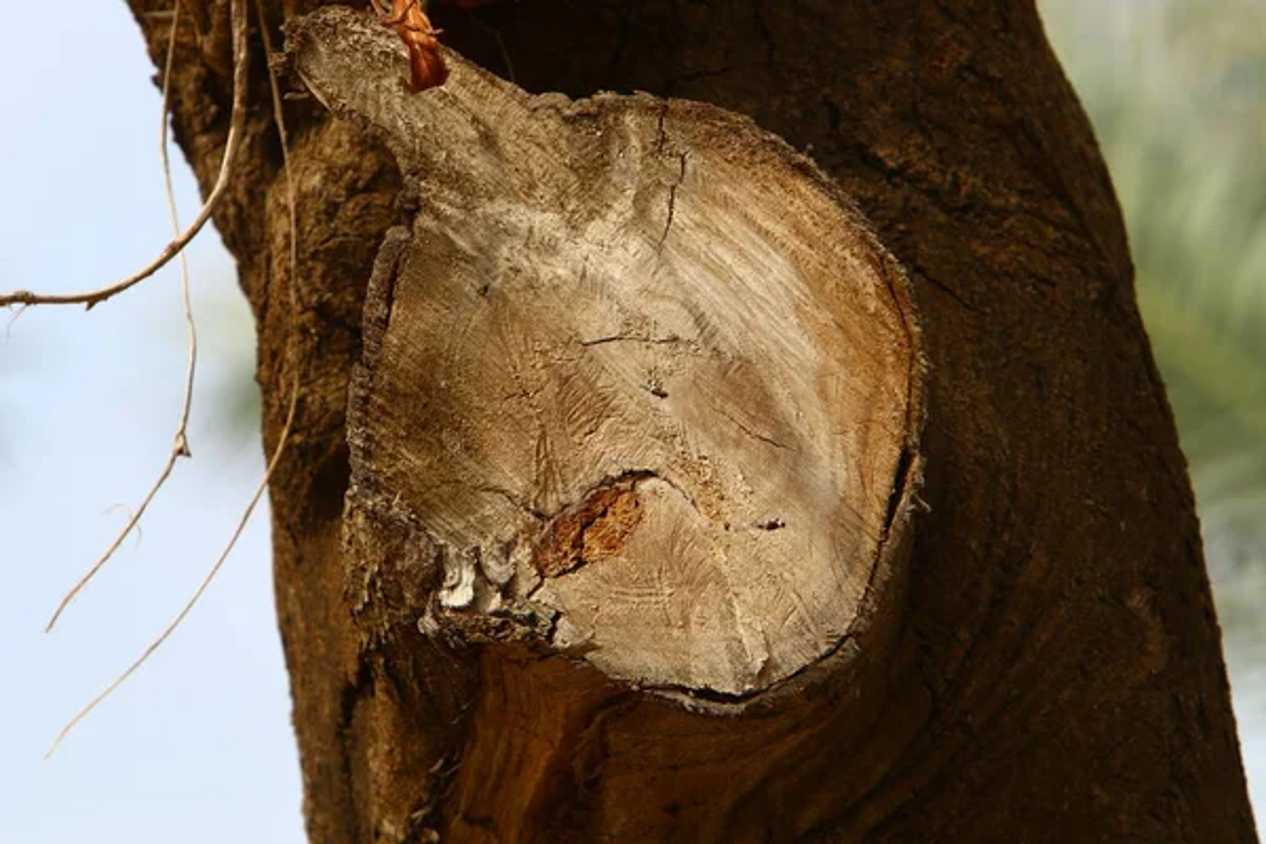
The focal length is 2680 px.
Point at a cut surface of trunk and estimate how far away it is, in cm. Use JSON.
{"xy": [627, 370], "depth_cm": 70.0}
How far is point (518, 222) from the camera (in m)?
0.710
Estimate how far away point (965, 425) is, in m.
0.774
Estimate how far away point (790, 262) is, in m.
0.697
